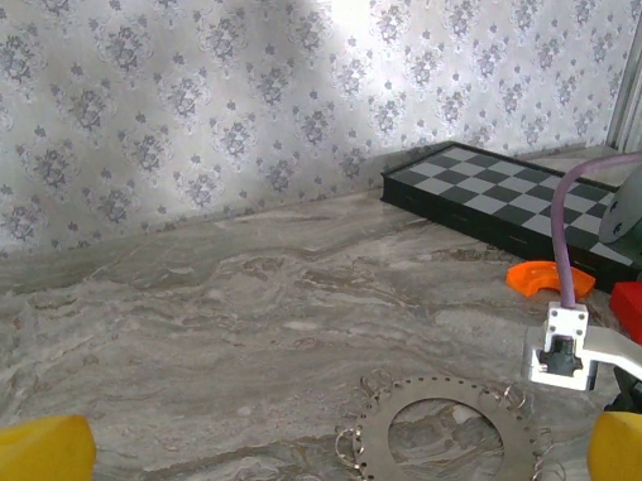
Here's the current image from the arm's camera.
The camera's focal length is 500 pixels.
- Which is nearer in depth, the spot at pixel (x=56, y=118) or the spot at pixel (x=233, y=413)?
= spot at pixel (x=233, y=413)
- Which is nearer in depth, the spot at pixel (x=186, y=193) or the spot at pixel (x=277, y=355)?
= spot at pixel (x=277, y=355)
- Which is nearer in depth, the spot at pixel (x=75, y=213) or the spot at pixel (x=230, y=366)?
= spot at pixel (x=230, y=366)
